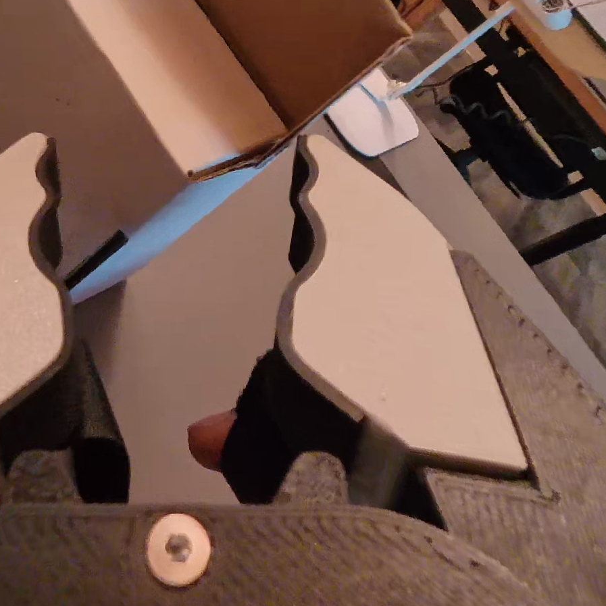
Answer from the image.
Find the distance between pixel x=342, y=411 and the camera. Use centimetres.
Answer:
7.4 centimetres
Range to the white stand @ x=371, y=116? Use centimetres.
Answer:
49.3 centimetres
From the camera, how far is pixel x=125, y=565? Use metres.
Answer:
0.053 metres
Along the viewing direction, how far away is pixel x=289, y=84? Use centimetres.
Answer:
15.5 centimetres
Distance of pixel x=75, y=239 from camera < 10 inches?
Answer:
Yep
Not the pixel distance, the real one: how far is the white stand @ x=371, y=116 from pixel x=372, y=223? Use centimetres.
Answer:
42.5 centimetres
